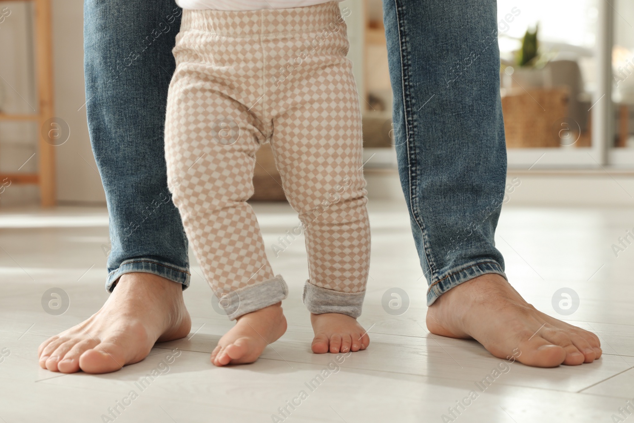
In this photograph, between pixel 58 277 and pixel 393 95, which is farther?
pixel 58 277

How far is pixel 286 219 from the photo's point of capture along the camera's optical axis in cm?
227

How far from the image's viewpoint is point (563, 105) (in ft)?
10.2

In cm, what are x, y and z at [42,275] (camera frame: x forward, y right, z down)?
(126, -51, 12)

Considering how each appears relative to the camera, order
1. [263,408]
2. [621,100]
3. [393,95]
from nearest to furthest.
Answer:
1. [263,408]
2. [393,95]
3. [621,100]

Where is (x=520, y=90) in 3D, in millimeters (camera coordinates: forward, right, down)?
(3161, 935, -555)

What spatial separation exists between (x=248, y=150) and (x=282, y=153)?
4cm

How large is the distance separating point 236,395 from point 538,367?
0.30m

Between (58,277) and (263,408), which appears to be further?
(58,277)

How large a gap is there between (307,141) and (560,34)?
2738 mm

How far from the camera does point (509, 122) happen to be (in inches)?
125

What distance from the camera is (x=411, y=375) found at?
0.65 metres

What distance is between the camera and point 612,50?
2921 mm

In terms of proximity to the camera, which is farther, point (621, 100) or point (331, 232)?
point (621, 100)

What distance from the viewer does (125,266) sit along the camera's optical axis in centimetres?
82

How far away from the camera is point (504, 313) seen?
740mm

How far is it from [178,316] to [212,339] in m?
0.05

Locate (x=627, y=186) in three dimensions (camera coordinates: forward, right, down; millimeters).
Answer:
(2694, 1219, -97)

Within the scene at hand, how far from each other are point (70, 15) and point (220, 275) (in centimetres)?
272

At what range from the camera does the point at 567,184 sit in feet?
9.29

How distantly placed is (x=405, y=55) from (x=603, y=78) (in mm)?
2407

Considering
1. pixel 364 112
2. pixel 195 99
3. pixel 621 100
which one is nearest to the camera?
pixel 195 99

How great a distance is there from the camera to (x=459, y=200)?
2.71ft
